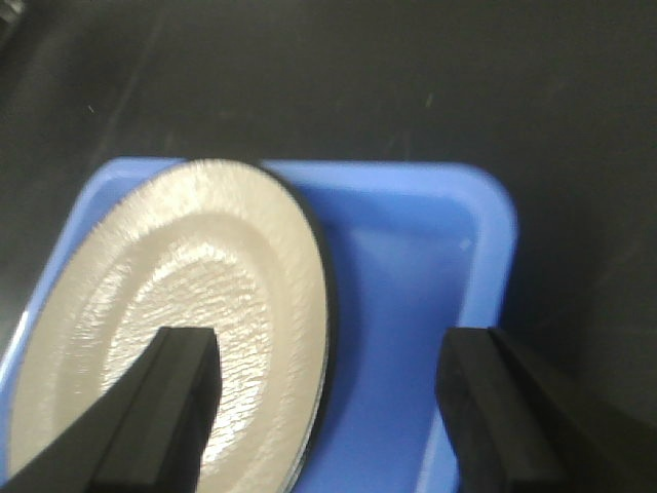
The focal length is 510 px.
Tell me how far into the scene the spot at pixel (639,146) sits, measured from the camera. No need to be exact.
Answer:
24 cm.
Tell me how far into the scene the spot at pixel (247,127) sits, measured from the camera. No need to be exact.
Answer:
Maybe 37 cm.
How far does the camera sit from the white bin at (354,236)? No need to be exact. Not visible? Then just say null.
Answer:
null
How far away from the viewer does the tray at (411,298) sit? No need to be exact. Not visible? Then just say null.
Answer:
Roughly 25 cm from the viewpoint.
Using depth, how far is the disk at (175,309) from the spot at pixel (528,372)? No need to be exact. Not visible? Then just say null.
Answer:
Close to 24 cm.
